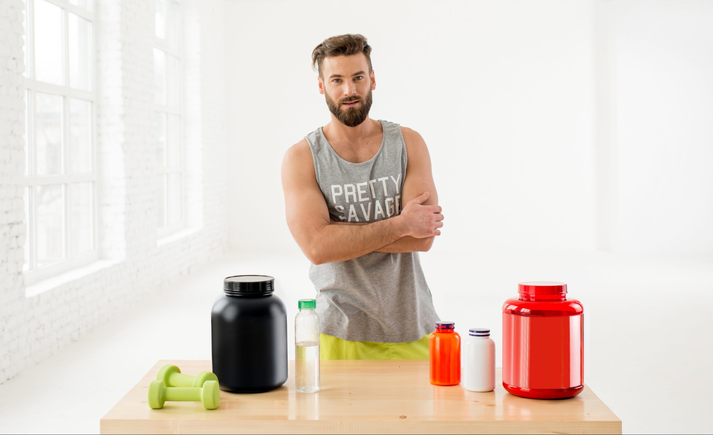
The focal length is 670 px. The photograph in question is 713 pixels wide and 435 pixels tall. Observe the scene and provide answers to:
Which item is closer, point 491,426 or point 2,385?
point 491,426

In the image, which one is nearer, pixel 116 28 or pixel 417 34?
pixel 116 28

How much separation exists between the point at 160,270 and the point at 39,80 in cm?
212

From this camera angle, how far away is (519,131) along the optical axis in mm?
8125

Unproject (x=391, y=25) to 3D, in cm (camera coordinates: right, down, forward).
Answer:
(43, -234, 815)

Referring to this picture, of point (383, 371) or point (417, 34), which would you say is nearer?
point (383, 371)

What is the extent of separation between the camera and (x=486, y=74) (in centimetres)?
809

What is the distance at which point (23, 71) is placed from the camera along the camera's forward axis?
134 inches

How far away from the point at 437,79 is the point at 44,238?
17.6 feet

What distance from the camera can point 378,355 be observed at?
1.81 meters

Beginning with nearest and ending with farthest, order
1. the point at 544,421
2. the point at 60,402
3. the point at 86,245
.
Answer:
1. the point at 544,421
2. the point at 60,402
3. the point at 86,245

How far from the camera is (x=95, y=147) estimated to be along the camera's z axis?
4.68m

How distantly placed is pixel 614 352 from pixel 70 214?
135 inches

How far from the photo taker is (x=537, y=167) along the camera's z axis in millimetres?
8133

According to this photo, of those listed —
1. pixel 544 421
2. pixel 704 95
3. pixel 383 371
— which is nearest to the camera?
pixel 544 421

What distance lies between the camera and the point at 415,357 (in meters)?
1.83

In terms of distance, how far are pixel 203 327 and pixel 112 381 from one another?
3.73 feet

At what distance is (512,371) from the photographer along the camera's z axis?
1.21 metres

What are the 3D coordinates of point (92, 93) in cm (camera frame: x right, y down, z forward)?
(-182, -85, 461)

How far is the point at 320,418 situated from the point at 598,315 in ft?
13.0

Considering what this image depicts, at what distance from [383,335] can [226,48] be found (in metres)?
7.07

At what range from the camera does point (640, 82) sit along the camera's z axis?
7.79 m

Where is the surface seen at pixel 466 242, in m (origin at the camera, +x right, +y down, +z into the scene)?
(1.35, 0.31, 8.17)
